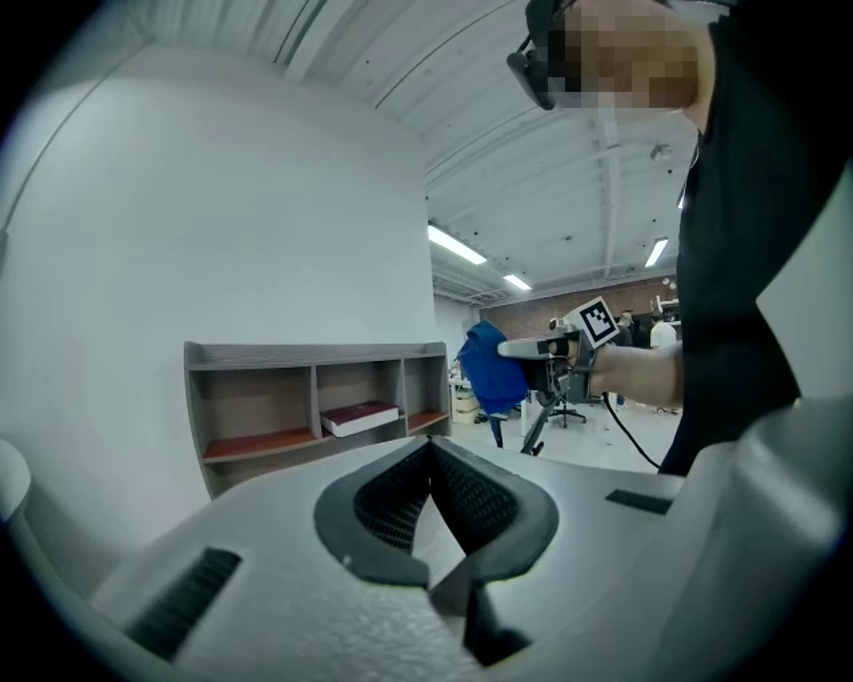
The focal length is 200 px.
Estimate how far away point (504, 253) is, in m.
3.12
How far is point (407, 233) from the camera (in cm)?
97.5
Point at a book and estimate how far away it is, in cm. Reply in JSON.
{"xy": [351, 420], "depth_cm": 51.4}
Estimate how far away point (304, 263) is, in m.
0.60
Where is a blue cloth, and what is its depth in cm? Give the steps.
Pixel: (499, 382)
Edge pixels: (469, 378), (510, 358)
Span in pixels = sqrt((510 - 469)^2 + (378 - 358)^2) = 46 px
Real span: about 7.2 cm
Depth = focal length * real span / span in pixels = 200 * 7.2 / 46 = 31.3 cm
